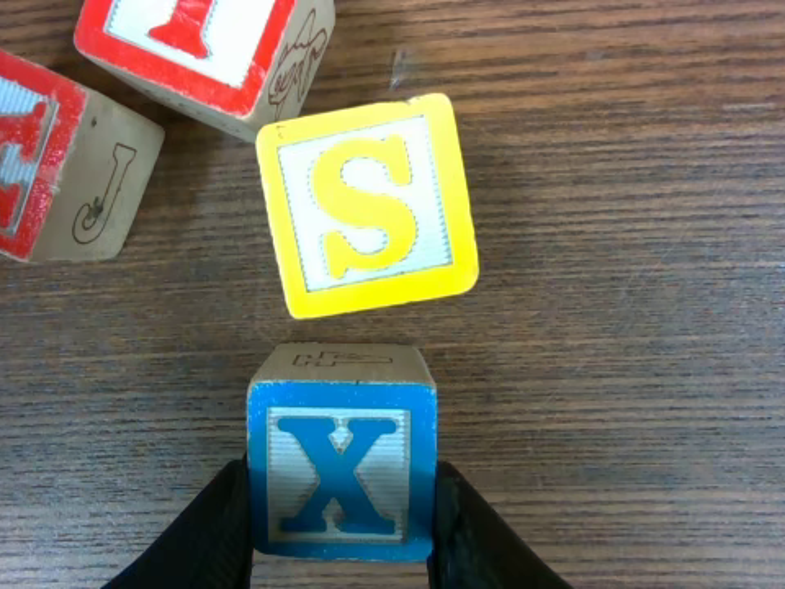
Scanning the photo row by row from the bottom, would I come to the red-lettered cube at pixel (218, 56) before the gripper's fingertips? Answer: no
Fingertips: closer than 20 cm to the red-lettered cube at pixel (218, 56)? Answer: yes
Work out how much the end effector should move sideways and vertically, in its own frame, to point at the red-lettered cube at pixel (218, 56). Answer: left 1.8 cm; up 7.0 cm
